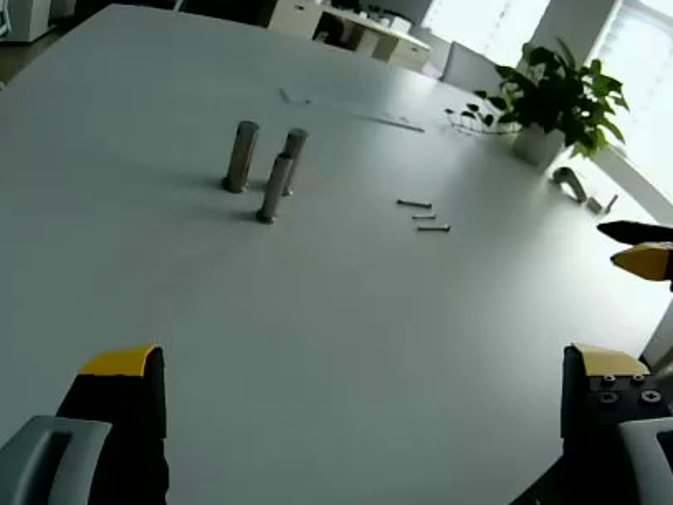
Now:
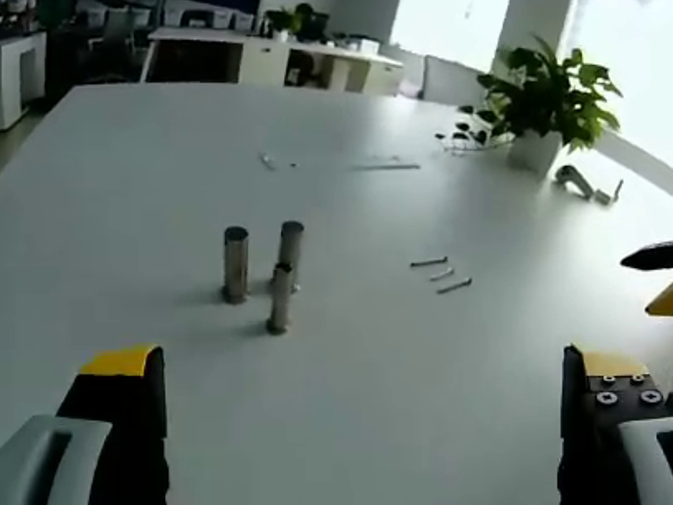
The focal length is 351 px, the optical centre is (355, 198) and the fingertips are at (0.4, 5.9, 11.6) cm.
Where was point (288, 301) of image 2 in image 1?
[279, 198]
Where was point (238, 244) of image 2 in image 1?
[248, 137]
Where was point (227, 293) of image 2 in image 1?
[227, 183]
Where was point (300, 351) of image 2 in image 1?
[283, 242]
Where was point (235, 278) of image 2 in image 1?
[237, 172]
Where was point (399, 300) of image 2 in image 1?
[381, 227]
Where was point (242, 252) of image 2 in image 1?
[247, 146]
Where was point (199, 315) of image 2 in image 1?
[197, 196]
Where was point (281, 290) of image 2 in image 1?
[276, 184]
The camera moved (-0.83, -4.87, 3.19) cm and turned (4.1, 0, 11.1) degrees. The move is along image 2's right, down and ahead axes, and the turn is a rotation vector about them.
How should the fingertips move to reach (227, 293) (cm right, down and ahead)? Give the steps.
Match in image 1: (227, 183)
Lens distortion: too large to triangulate
Depth by eye ≈ 27.2 cm
Right of the camera ≈ -10.8 cm
Down from the camera ≈ 8.0 cm
Offset = (right, down, depth) − fingertips = (-10.8, 8.0, 27.2) − (0.4, 5.9, 11.6) = (-11.2, 2.1, 15.6) cm
Between the fingers? no
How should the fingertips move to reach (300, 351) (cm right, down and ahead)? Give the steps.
Match in image 1: (283, 242)
Lens distortion: too large to triangulate
Depth by eye ≈ 24.7 cm
Right of the camera ≈ -4.3 cm
Down from the camera ≈ 11.7 cm
Offset = (right, down, depth) − fingertips = (-4.3, 11.7, 24.7) − (0.4, 5.9, 11.6) = (-4.7, 5.8, 13.1) cm
Between the fingers? no
